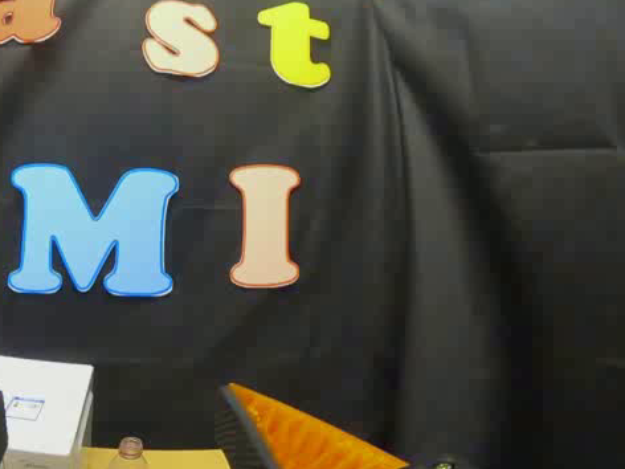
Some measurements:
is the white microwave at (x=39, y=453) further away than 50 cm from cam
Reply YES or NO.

NO

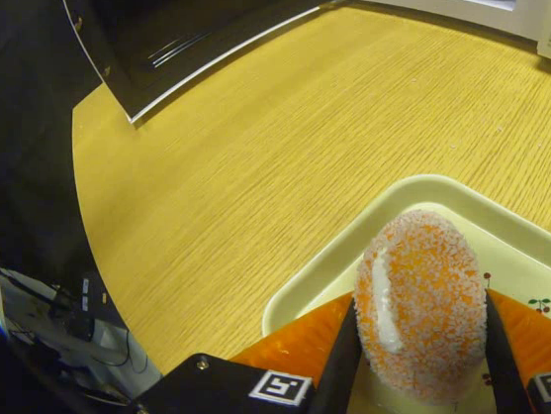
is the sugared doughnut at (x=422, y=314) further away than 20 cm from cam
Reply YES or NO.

NO

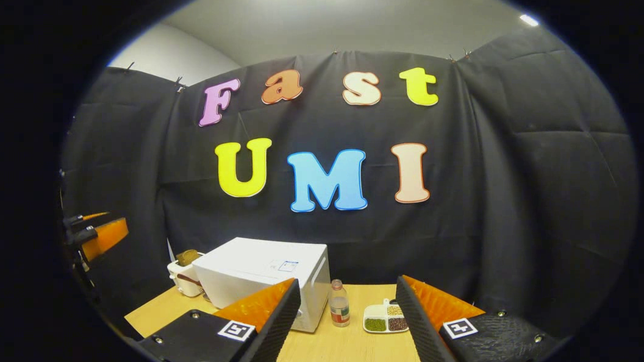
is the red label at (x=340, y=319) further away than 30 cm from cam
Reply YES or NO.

YES

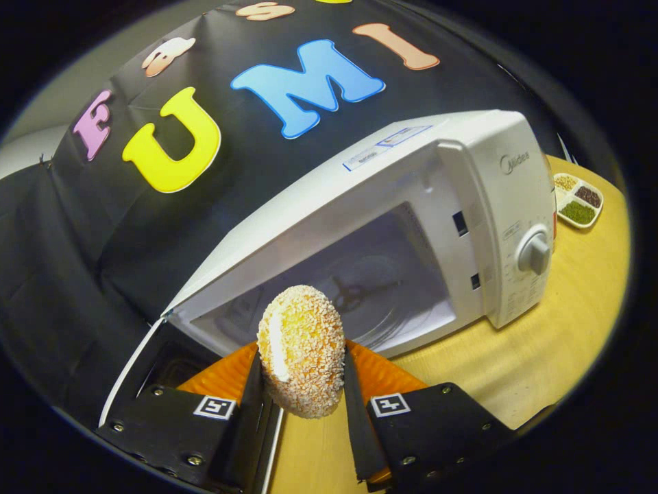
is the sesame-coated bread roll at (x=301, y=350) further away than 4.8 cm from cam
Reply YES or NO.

YES

